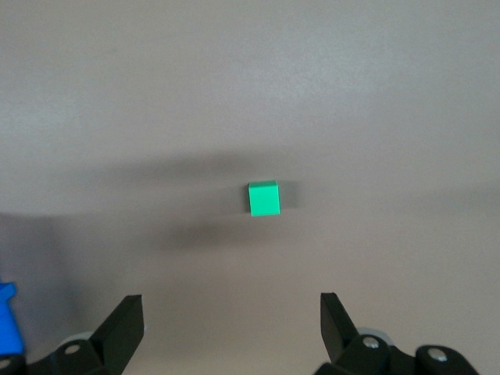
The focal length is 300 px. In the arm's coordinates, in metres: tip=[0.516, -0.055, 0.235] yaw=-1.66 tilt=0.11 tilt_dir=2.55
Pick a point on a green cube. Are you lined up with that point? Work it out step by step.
Green cube: at (262, 191)
Going straight down, the gripper lands at: (250, 199)
Gap right in the image ≈ 0.015 m
Gap up in the image ≈ 0.009 m
Image right, in the arm's axes = (cos(yaw), sin(yaw)) = (cos(-1.66), sin(-1.66)) = (-0.089, -0.996)
Image up, in the arm's axes = (-sin(yaw), cos(yaw)) = (0.996, -0.089)
Move = gap right * image right + gap up * image up = 0.015 * (-0.089, -0.996) + 0.009 * (0.996, -0.089) = (0.008, -0.016) m
Target = tip + move = (0.516, -0.055) + (0.008, -0.016) = (0.524, -0.071) m
Length of the move = sqrt(0.008^2 + (-0.016)^2) = 0.018 m
Lined up (within 0.02 m)? 0.018 < 0.02, so yes
